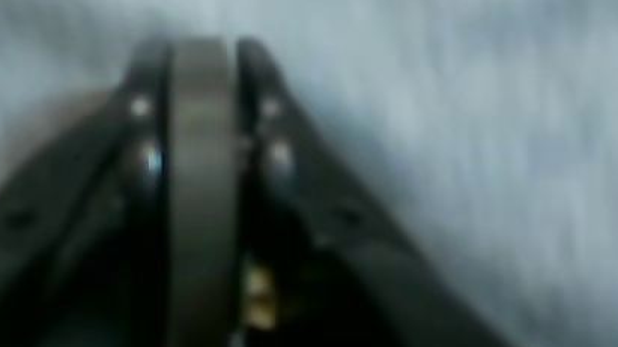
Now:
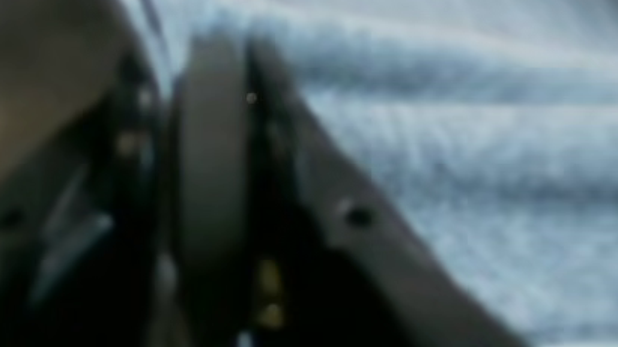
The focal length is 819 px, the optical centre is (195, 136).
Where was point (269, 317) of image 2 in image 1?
on the gripper
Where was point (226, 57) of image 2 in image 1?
on the gripper
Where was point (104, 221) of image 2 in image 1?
on the gripper
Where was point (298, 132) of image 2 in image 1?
on the gripper
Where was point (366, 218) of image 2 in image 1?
on the gripper
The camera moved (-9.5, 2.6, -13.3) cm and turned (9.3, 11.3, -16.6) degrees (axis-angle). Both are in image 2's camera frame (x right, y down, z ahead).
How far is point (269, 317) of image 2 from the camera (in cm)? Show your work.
Same point in image 1: it moves with the camera, so can't triangulate
Depth ~ 10.0 cm
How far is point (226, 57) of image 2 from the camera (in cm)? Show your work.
Same point in image 1: it moves with the camera, so can't triangulate
Depth ~ 11.2 cm
